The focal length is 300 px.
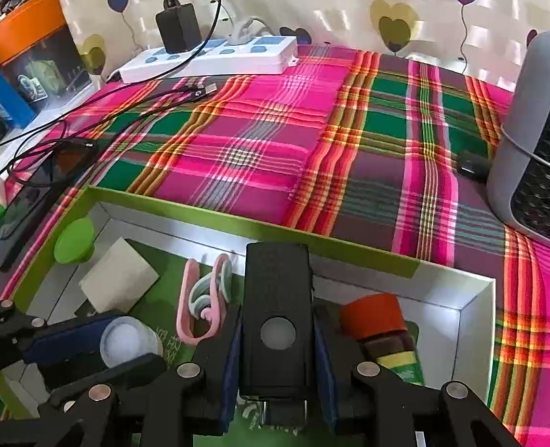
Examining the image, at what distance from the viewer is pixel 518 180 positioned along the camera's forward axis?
0.122m

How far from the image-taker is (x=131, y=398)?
0.211ft

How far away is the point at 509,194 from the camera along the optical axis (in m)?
0.131

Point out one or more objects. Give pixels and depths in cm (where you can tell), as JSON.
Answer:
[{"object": "red-capped bottle", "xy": [375, 320], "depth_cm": 10.6}, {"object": "white power strip", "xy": [209, 58], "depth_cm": 31.0}, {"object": "orange tub", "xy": [21, 24]}]

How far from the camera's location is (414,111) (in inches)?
9.39

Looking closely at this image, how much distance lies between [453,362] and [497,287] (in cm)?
5.5

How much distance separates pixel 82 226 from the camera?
0.152 meters

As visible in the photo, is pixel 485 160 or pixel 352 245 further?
pixel 485 160

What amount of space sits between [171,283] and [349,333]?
0.100 m

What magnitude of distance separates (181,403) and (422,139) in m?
0.236

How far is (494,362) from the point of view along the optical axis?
0.107m

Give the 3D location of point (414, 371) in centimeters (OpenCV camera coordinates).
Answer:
(5.3, 5.5, 9.3)

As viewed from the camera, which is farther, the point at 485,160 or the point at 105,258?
the point at 485,160

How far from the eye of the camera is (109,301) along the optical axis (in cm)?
13.4

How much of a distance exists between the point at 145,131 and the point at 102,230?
120 millimetres

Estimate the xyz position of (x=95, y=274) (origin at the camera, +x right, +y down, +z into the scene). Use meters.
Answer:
(-0.101, 0.027, 0.143)

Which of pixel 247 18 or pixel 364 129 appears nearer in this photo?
pixel 364 129

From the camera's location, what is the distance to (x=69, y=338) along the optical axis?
10.4 centimetres
